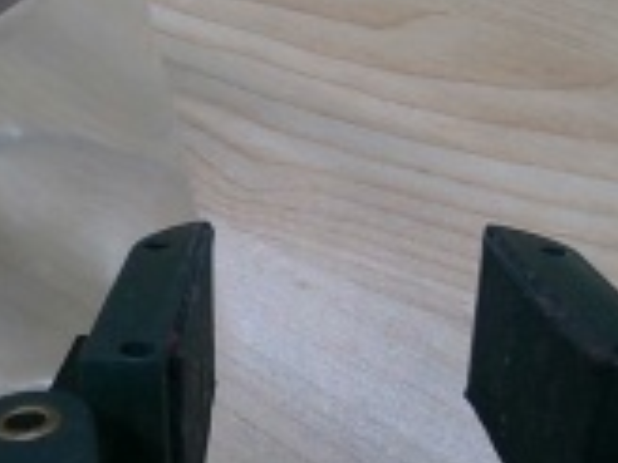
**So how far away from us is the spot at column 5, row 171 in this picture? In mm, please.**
111

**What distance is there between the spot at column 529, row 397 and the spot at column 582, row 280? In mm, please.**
14

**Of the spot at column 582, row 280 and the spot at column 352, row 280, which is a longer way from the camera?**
spot at column 352, row 280

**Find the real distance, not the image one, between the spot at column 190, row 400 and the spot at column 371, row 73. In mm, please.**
134

